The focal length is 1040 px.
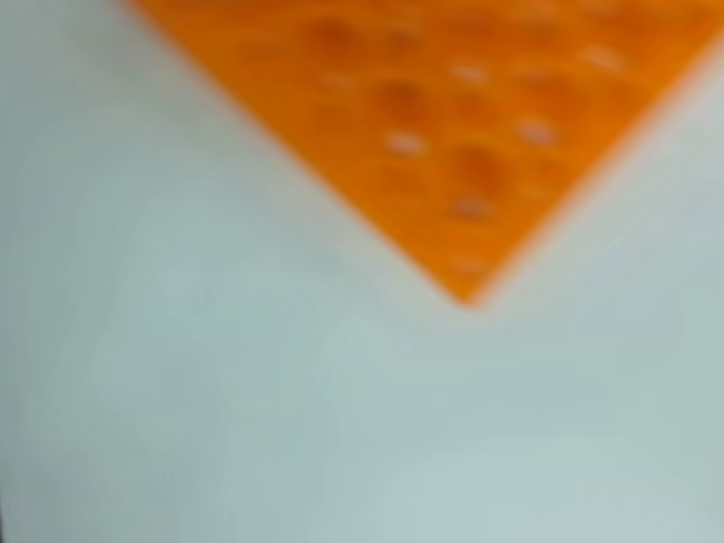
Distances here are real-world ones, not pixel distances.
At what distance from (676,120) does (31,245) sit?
0.819 feet

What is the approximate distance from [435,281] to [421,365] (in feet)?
0.103

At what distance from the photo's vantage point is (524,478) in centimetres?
37.6

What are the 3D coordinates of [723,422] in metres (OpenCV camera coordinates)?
(0.128, 0.054, 0.374)

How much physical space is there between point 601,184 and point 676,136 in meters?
0.033

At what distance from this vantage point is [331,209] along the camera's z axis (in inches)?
15.61

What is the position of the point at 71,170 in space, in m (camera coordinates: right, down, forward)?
(-0.113, -0.039, 0.407)

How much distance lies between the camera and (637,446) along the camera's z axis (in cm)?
37.5

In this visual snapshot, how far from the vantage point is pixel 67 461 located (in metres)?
0.390

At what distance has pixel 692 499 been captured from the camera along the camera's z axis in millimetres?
371

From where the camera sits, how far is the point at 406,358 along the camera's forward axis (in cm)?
38.6

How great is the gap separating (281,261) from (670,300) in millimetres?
144

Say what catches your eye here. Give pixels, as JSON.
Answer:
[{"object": "rack", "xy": [442, 38]}]

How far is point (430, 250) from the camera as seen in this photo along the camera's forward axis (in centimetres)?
37.4

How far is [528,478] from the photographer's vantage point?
376 millimetres
